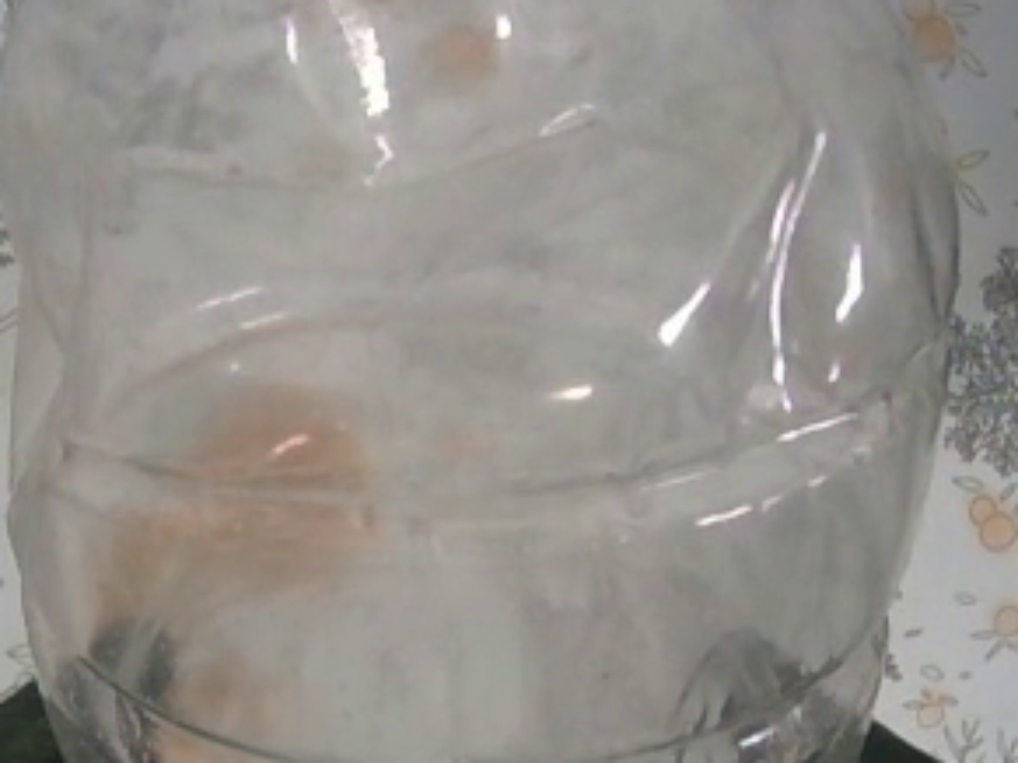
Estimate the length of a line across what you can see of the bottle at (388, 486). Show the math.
Physical size ≈ 23.0 cm
Opposite edges: (15, 486), (921, 486)
Size in the image = 921 − 15 = 906 px
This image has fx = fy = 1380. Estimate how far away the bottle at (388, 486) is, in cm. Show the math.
Distance from the camera = focal length × physical size / size in the image = 1380 × 23.0 / 906 = 35.0 cm
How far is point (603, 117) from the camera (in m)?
0.350
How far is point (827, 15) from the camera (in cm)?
36.0
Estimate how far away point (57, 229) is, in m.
0.307
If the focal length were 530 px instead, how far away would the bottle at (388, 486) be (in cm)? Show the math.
Distance from the camera = focal length × physical size / size in the image = 530 × 23.0 / 906 = 13.5 cm
